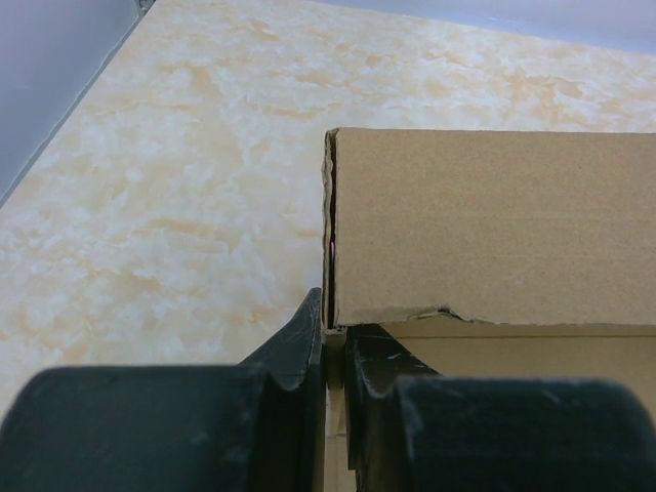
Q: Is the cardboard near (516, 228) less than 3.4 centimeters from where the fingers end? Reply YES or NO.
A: NO.
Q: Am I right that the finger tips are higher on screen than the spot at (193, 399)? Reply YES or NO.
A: YES.
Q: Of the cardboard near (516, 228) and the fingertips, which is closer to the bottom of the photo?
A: The fingertips.
